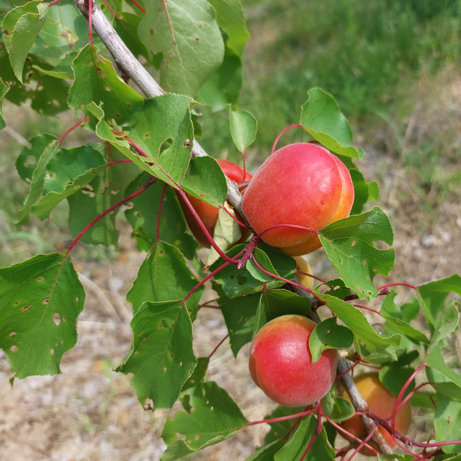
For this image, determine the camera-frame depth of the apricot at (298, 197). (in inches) 9.5 inches
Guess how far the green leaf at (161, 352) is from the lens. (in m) 0.256 meters
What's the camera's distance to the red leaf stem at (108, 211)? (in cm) 27.5 centimeters
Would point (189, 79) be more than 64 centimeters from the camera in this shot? No
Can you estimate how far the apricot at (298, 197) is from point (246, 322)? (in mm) 73 millimeters
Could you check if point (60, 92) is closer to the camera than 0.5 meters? Yes
